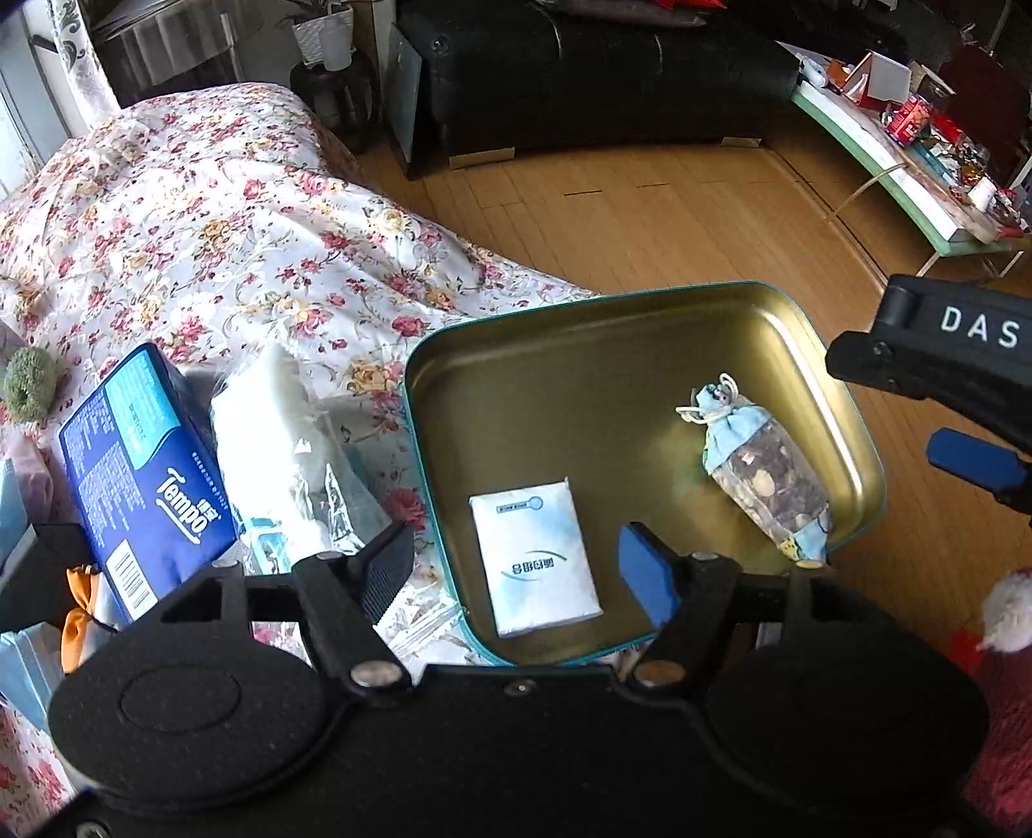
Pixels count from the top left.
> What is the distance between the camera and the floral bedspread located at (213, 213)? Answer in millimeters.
367 millimeters
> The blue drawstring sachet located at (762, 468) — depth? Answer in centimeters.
25.7 centimeters
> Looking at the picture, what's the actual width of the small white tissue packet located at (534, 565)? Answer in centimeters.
5.3 centimeters
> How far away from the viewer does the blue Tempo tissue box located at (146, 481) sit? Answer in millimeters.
195 millimeters
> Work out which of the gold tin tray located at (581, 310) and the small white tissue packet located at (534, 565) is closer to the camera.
The small white tissue packet
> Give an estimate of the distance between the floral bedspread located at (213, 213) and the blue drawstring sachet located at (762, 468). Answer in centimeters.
50.9 centimeters
